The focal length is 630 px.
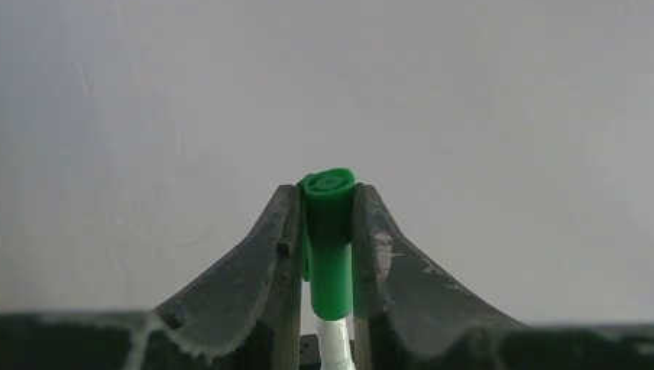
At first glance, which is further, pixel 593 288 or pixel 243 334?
pixel 593 288

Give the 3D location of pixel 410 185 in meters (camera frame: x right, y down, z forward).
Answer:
(0.107, 0.000, 0.808)

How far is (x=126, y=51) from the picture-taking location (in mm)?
811

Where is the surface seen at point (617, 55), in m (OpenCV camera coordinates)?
(0.376, -0.167, 0.790)

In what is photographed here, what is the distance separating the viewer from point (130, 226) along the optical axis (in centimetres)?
82.4

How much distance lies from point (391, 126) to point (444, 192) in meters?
0.11

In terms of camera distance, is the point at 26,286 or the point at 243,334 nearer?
the point at 243,334

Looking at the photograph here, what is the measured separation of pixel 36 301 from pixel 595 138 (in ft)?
2.47

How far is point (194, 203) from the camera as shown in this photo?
0.82m

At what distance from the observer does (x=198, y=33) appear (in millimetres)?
807

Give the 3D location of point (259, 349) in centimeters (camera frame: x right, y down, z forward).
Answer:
(-0.7, 1.7, 6.7)

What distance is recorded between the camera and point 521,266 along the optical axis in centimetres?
80.9

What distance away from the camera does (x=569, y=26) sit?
2.591ft

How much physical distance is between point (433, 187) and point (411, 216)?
0.152 feet

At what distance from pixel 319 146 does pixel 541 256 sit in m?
0.32

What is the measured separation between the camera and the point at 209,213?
82.0cm

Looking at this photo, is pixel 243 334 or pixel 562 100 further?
pixel 562 100

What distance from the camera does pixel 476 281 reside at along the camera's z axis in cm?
81.2

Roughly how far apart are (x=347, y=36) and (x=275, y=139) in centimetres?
16.3

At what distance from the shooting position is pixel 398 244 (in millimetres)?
106

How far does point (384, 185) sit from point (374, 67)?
15.4 centimetres
